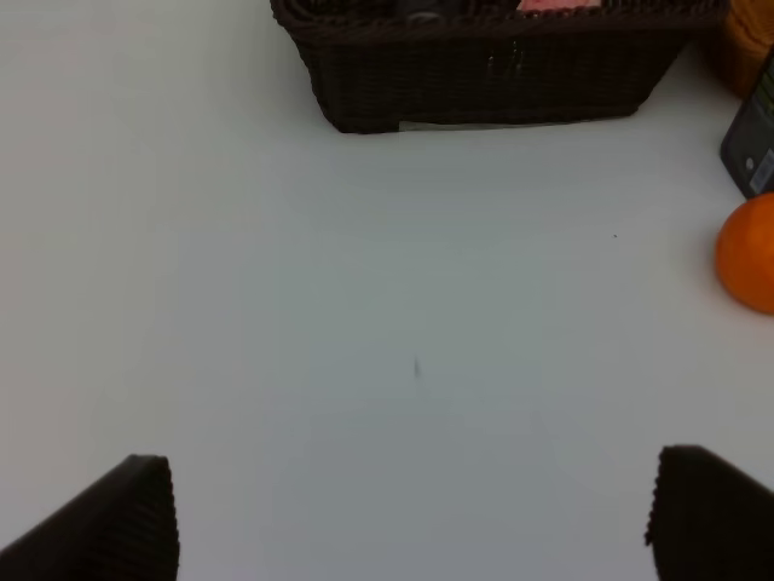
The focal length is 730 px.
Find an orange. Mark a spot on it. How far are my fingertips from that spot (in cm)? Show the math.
Where the fingertips would meet: at (413, 474), depth ~ 12.4 cm
Orange: at (745, 239), depth ~ 44.6 cm
Ahead = object depth - fingertip depth = 44.6 - 12.4 = 32.2 cm
Right of the fingertips ~ 20.9 cm
Down from the fingertips ~ -6.4 cm
Distance = sqrt(ahead**2 + right**2 + down**2) = sqrt(32.2**2 + 20.9**2 + (-6.4)**2) = 38.9 cm
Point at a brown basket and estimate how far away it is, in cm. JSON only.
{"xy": [490, 65], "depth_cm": 49.3}
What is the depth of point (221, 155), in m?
0.521
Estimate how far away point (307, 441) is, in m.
0.400
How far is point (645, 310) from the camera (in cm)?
46.1
